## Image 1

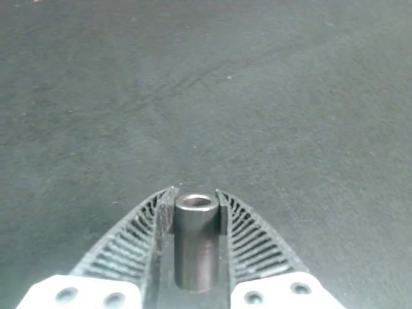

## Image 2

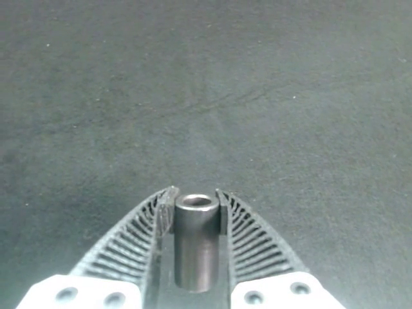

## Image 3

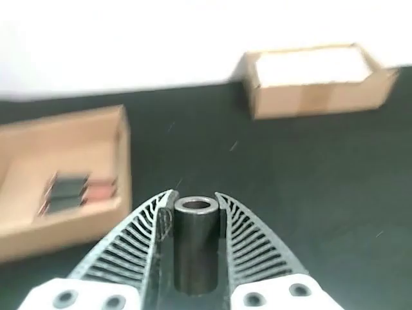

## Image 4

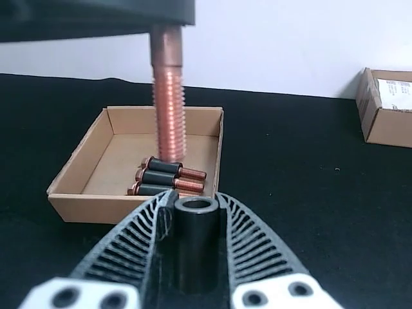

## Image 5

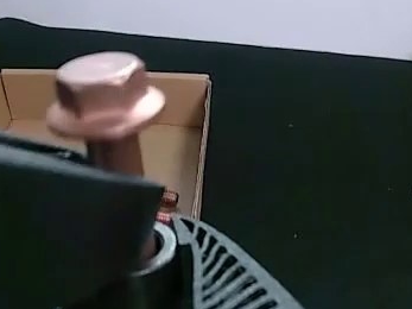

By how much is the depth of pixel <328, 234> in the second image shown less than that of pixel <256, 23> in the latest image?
26.4 cm

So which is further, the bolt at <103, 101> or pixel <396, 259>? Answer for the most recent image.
Pixel <396, 259>

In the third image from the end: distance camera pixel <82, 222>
30.9 cm

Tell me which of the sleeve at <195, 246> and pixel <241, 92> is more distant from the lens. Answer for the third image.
Pixel <241, 92>

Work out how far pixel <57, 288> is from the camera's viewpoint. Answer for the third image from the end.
7.3 cm

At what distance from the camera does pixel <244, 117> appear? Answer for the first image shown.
24.0 cm

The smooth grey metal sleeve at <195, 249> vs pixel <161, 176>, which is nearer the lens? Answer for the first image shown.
The smooth grey metal sleeve at <195, 249>

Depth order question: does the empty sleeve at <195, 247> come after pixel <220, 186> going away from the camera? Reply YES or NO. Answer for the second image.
NO

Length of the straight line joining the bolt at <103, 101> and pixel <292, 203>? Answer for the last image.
26.7 cm

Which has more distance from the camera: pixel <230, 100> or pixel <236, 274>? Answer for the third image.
Pixel <230, 100>

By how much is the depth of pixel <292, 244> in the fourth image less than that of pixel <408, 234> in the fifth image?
5.3 cm

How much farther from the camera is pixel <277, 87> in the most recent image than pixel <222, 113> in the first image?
19.7 cm

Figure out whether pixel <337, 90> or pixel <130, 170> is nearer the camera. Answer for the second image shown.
Pixel <130, 170>

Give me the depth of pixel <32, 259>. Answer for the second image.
18.0 cm

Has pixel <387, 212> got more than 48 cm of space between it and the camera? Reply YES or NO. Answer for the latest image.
NO

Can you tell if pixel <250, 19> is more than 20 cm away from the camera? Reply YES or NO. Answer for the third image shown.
YES

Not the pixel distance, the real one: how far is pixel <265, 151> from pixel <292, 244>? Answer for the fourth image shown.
13.3 cm

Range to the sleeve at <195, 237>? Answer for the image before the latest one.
11.7 cm

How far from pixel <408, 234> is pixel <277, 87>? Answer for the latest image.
16.6 cm

